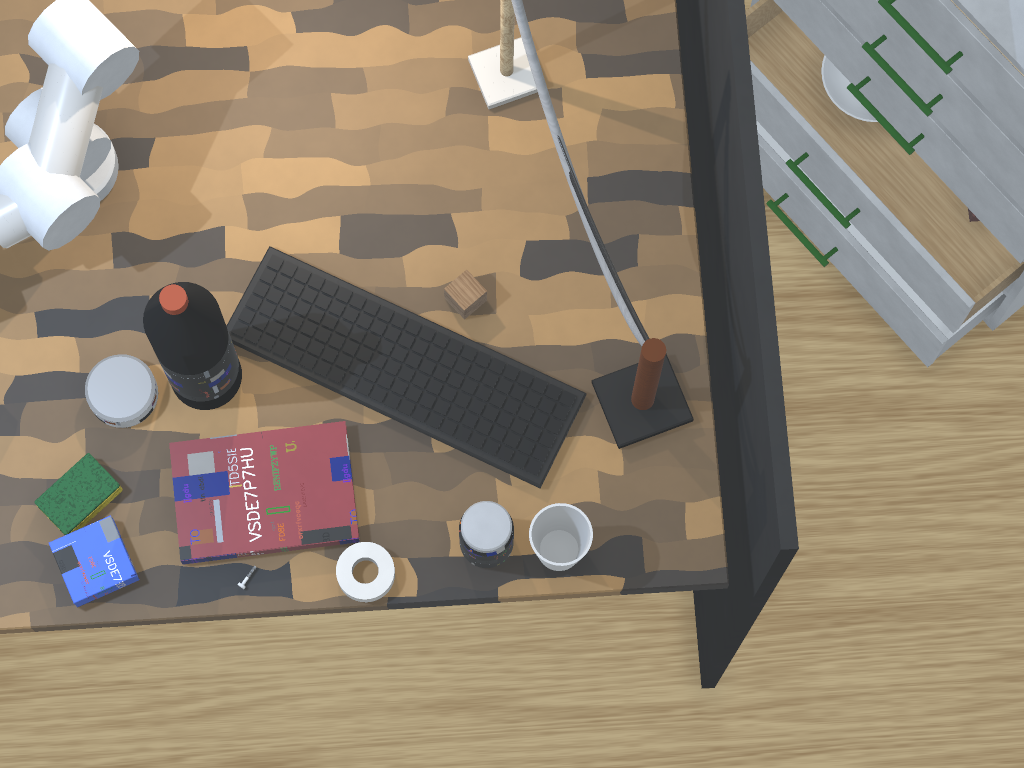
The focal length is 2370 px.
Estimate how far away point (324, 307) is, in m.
2.901
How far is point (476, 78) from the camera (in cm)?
299.4
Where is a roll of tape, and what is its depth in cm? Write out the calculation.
Position in the image: (358, 556)
Endpoints: (365, 542), (365, 601)
Size in the image = 601 − 542 = 59 px
True size ≈ 7.1 cm
Distance = focal length × true size ÷ size in the image = 2370 × 7.1 ÷ 59 = 285.2 cm
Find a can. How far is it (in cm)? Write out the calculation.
Position in the image: (121, 391)
Endpoints: (105, 358), (137, 423)
Size in the image = √((137 − 105)² + (423 − 358)²) = 72 px
True size ≈ 9.0 cm
Distance = focal length × true size ÷ size in the image = 2370 × 9.0 ÷ 72 = 296.2 cm
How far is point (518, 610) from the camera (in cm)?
362.2
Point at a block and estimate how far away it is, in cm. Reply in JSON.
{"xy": [465, 294], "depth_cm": 288.5}
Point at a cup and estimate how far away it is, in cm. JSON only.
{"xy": [560, 536], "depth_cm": 283.8}
